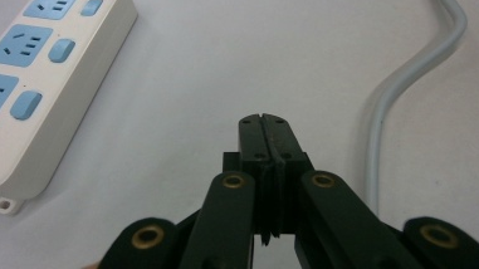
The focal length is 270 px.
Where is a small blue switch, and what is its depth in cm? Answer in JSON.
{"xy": [27, 102], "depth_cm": 15.9}
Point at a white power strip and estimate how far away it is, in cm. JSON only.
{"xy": [39, 72], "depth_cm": 17.2}
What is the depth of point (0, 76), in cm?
17.3
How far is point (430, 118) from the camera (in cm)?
17.0
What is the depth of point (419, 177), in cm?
15.4
